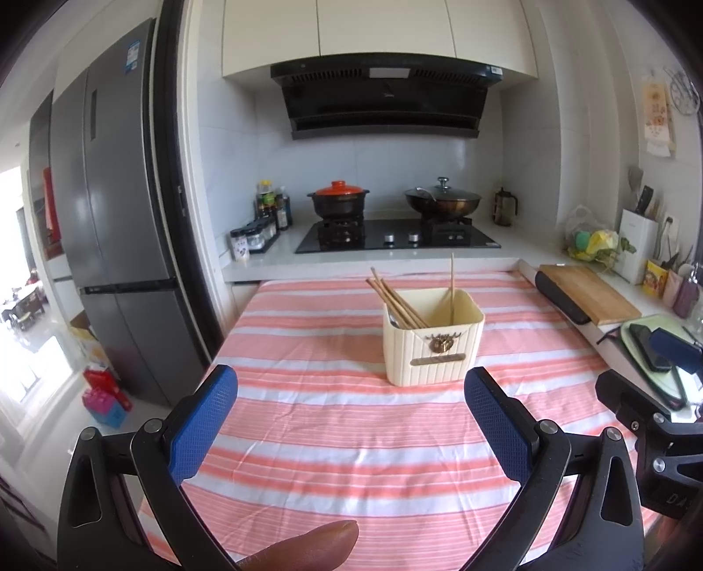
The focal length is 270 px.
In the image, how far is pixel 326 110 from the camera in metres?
0.98

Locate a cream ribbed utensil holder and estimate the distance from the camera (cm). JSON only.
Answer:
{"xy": [433, 349], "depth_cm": 40.8}

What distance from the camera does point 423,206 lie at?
96.4 centimetres

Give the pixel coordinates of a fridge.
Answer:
(118, 220)

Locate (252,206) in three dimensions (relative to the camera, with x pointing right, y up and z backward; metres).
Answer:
(-0.441, 0.385, -1.141)

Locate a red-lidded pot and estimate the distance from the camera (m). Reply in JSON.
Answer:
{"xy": [338, 200], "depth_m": 0.977}

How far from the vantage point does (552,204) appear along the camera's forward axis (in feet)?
2.69

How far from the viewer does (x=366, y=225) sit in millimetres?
1215

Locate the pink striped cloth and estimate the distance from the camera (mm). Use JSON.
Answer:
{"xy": [352, 439], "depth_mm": 359}

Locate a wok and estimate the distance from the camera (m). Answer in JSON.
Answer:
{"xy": [442, 202], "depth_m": 0.904}

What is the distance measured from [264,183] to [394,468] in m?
1.22

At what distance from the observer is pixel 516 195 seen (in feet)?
3.56

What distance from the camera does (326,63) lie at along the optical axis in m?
0.71

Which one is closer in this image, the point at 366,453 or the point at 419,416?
the point at 366,453

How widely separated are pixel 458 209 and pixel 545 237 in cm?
41.7

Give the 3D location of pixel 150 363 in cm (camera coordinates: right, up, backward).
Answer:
(-97.7, -35.7, -103.8)

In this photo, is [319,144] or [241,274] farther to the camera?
[319,144]

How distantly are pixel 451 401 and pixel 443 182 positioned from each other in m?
0.89

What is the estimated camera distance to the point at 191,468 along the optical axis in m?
0.06

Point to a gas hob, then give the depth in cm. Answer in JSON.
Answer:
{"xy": [396, 237], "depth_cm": 101.2}

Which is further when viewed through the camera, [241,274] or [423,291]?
[241,274]

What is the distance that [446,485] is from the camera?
274mm

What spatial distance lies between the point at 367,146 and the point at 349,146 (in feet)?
0.28
